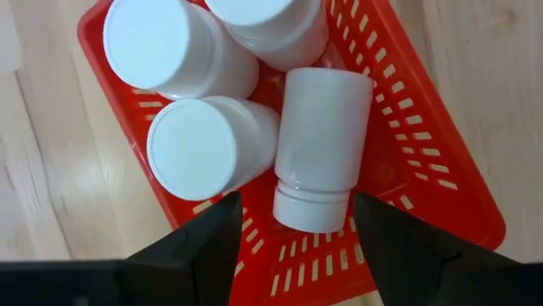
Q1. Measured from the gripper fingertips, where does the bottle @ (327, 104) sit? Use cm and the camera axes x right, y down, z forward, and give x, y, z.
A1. 1.1, -4.0, 0.2

